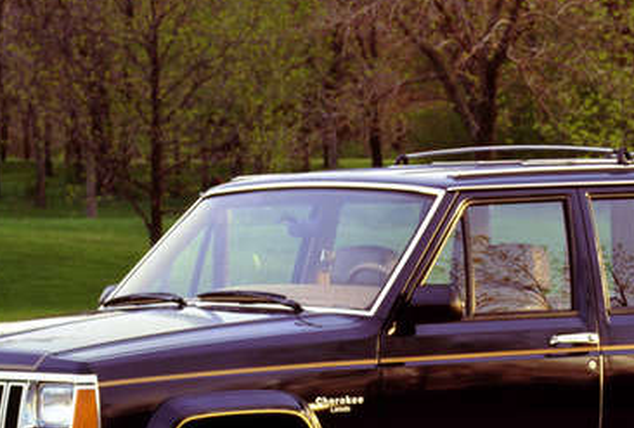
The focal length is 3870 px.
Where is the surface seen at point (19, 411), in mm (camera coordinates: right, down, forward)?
(-1112, 740, 14516)

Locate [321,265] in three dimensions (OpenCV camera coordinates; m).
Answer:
(0.02, 0.22, 16.36)

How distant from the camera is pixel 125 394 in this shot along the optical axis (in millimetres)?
14458

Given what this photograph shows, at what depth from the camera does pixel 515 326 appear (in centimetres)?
1625

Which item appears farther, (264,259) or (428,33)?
(428,33)

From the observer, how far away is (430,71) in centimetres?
6568

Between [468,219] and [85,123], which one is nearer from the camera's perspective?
[468,219]

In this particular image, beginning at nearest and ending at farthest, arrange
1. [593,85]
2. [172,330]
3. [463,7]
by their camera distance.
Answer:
[172,330] < [463,7] < [593,85]

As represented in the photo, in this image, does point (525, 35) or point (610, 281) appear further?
point (525, 35)

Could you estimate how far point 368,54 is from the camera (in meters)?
69.2

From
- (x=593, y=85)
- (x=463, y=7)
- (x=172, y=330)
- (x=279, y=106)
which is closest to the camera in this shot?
(x=172, y=330)

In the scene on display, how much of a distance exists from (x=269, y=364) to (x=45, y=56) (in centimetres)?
5724

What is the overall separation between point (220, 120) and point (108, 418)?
60761mm

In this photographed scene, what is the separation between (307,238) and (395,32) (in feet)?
125

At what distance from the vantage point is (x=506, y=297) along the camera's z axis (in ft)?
53.6

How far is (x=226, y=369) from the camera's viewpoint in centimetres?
1484

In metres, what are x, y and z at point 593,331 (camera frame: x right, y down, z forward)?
(1.18, 0.50, 16.57)

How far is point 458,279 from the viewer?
53.1ft

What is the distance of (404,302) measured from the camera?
15.7 metres

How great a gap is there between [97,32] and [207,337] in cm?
5321

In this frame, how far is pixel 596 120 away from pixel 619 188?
152 ft

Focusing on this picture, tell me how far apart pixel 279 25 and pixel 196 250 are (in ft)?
203

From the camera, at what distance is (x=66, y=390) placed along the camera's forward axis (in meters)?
14.4
